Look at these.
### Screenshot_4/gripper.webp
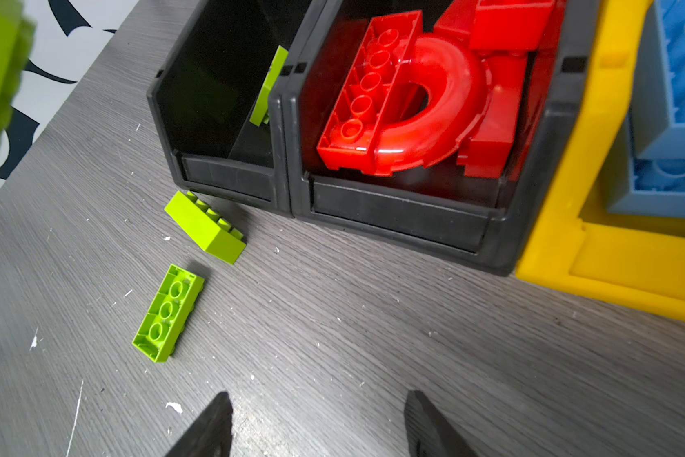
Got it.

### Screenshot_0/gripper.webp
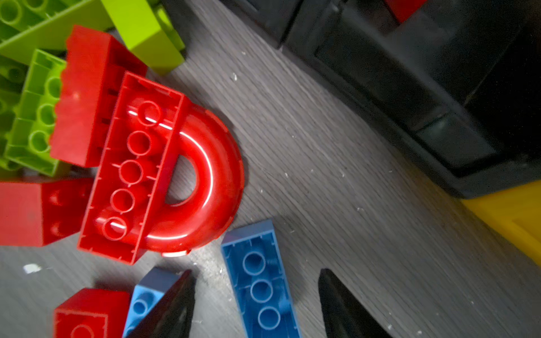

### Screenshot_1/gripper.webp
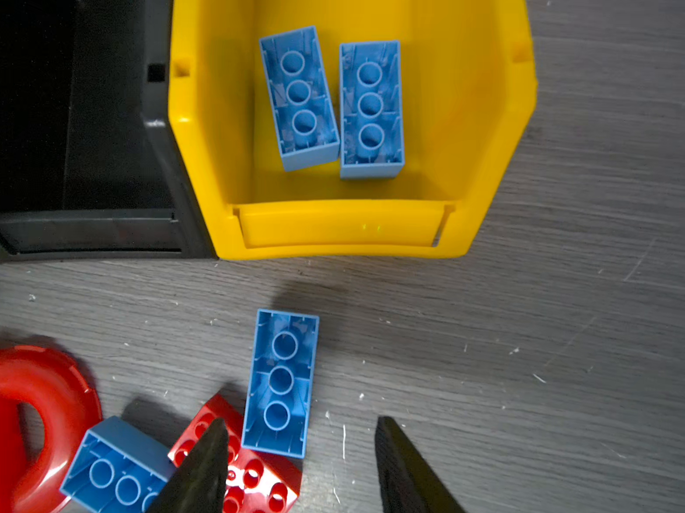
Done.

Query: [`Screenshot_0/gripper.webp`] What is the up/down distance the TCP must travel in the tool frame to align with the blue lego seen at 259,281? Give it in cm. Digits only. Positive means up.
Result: -1.6
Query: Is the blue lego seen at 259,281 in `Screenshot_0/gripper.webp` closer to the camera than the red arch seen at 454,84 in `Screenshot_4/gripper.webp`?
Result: yes
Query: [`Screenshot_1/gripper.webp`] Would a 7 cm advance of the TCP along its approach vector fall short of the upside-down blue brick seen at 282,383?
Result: no
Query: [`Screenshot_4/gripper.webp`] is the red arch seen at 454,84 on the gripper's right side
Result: yes
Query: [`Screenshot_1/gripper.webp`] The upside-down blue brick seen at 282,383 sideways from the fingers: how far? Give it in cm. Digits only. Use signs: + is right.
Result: -1.0
